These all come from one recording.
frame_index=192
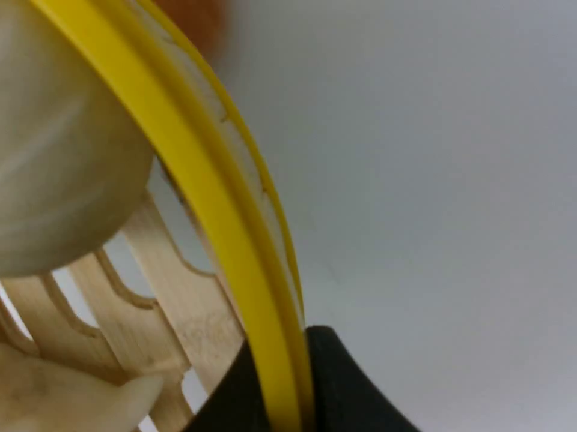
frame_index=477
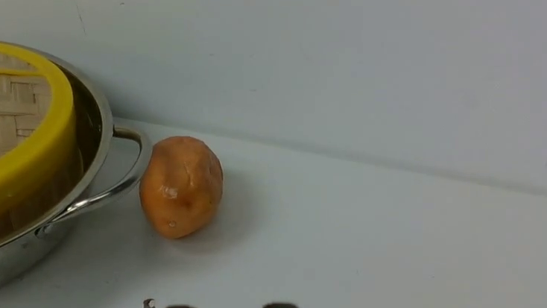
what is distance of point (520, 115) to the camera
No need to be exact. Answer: 530 mm
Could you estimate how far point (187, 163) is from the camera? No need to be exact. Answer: 443 mm
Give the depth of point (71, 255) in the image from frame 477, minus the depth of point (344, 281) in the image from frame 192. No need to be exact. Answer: 136 mm
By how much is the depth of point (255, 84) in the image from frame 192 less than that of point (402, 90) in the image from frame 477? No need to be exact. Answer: 248 mm
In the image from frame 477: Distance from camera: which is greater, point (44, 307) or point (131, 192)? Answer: point (131, 192)
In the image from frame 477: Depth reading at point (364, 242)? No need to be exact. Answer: 490 mm
